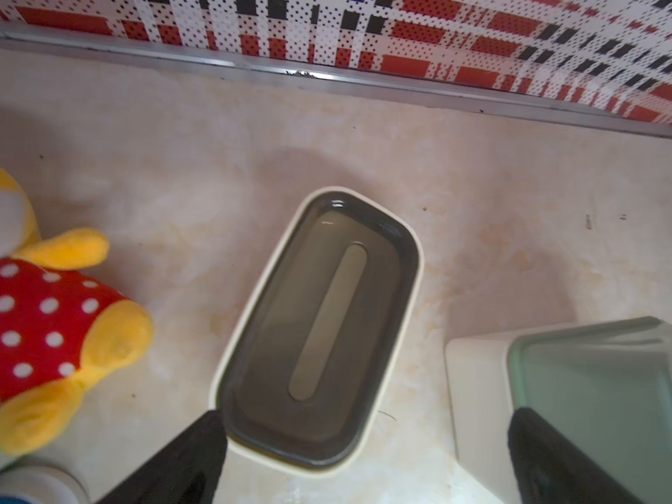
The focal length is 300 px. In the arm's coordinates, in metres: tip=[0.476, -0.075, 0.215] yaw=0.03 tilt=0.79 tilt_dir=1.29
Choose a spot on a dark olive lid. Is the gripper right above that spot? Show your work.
Dark olive lid: at (320, 326)
Going straight down, the gripper lands at: (315, 382)
Error right in the image ≈ 0.002 m
Error up in the image ≈ 0.038 m
Image right, in the arm's axes = (cos(yaw), sin(yaw)) = (cos(0.03), sin(0.03)) = (1.000, 0.030)
Image up, in the arm's axes = (-sin(yaw), cos(yaw)) = (-0.030, 1.000)
Move = error right × image right + error up × image up = 0.002 × (1.000, 0.030) + 0.038 × (-0.030, 1.000) = (0.001, 0.038) m
New position = tip + move = (0.476, -0.075) + (0.001, 0.038) = (0.477, -0.037) m
Length of the move = √(0.001² + 0.038²) = 0.038 m
Lined up (within 0.02 m)? 0.038 ≥ 0.02, so no
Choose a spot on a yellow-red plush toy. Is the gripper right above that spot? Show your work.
Yellow-red plush toy: at (34, 317)
Going straight down, the gripper lands at: (315, 382)
Error right in the image ≈ -0.174 m
Error up in the image ≈ 0.040 m
Image right, in the arm's axes = (cos(yaw), sin(yaw)) = (cos(0.03), sin(0.03)) = (1.000, 0.030)
Image up, in the arm's axes = (-sin(yaw), cos(yaw)) = (-0.030, 1.000)
Move = error right × image right + error up × image up = -0.174 × (1.000, 0.030) + 0.040 × (-0.030, 1.000) = (-0.175, 0.035) m
New position = tip + move = (0.476, -0.075) + (-0.175, 0.035) = (0.301, -0.040) m
Length of the move = √((-0.175)² + 0.035²) = 0.178 m
Lined up (within 0.02 m)? 0.178 ≥ 0.02, so no
